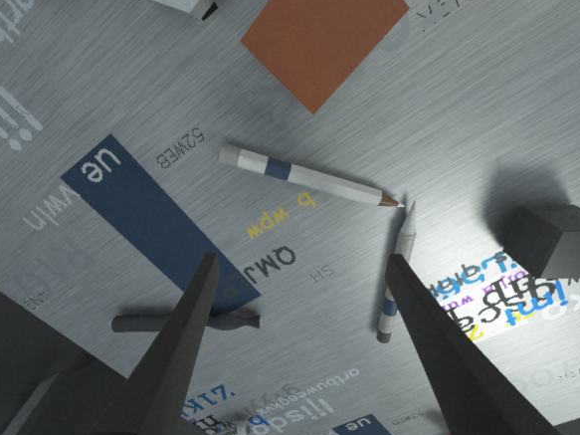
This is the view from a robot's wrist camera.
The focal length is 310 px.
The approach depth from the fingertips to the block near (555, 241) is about 1.0cm.
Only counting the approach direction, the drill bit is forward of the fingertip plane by 3.3cm.
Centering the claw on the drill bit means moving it 9.5cm left and 6.7cm down.
